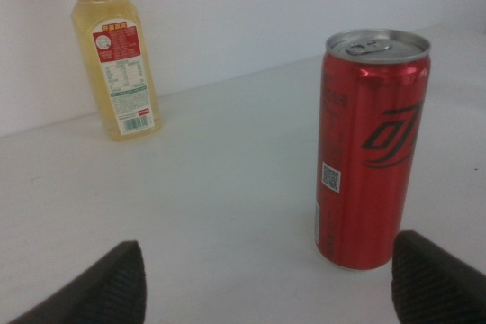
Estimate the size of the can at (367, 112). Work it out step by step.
Real span ≈ 15.0 cm
Endpoints: (340, 266), (383, 29)
Span in the image = √((383 − 340)² + (266 − 29)²) = 241 px
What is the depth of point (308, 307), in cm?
25.1
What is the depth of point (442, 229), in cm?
30.1
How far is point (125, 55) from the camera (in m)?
0.409
